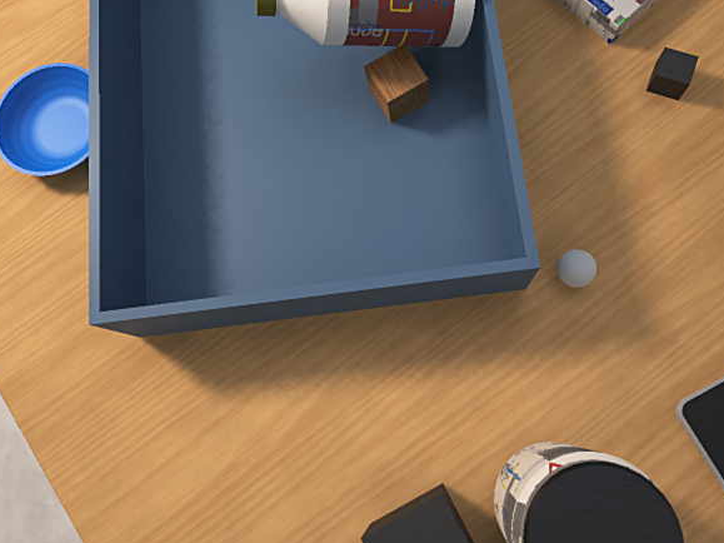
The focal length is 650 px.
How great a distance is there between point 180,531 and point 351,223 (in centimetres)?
25.8

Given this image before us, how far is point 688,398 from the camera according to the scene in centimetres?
44.9

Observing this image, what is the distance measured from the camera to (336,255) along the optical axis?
506mm

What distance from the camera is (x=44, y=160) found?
55.1cm

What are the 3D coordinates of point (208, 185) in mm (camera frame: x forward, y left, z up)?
(532, 125, 70)

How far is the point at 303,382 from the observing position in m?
0.49

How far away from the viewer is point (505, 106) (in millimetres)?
439

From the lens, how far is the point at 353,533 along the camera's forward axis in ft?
1.53

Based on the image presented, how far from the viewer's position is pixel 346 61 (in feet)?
1.77

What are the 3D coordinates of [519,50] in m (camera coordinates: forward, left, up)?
(0.527, -0.130, 0.182)

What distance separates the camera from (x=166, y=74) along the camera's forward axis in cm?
55.9

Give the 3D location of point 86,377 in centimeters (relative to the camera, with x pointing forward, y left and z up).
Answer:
(51.3, 21.2, -8.1)

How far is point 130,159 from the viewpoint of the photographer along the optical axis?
1.704 ft
